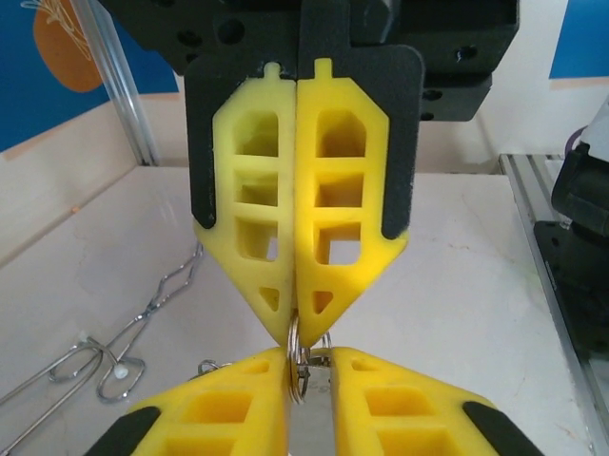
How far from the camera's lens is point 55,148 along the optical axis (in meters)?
0.646

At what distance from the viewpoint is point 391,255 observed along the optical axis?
0.082 metres

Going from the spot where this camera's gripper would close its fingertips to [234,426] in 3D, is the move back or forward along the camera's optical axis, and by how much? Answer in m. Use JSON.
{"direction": "back", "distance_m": 0.033}

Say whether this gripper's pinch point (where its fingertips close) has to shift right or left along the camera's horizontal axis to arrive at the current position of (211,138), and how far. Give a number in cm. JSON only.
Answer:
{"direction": "left", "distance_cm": 2.2}

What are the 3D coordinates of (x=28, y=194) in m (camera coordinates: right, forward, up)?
(-0.452, 0.605, 0.054)

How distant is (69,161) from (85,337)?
0.411 metres

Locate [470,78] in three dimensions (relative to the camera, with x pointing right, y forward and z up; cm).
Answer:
(4.9, 11.1, 4.5)

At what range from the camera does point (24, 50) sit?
1.925 feet

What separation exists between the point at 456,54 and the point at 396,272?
0.353m

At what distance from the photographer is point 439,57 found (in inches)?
4.08

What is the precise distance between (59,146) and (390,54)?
29.18 inches

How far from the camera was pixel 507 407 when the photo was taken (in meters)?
0.295

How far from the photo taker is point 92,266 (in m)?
0.511

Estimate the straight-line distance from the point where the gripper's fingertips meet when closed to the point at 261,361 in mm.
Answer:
16

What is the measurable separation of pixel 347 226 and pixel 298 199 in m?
0.013

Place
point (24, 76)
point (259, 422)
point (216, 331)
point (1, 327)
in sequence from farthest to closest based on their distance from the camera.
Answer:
point (24, 76) → point (1, 327) → point (216, 331) → point (259, 422)

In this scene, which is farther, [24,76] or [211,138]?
[24,76]

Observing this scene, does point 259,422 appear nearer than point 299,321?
Yes

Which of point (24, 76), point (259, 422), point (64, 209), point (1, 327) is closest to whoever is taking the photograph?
point (259, 422)

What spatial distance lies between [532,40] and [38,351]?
75.0cm

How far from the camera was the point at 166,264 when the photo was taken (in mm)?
496

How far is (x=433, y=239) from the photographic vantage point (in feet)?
1.559

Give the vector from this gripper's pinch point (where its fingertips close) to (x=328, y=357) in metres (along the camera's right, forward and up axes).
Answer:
(0.004, 0.002, 0.001)

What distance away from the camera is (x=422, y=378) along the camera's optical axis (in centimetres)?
7.4

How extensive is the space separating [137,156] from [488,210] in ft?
2.341

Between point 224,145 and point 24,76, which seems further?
point 24,76

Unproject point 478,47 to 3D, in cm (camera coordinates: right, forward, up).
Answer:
(4.6, 9.9, 4.8)
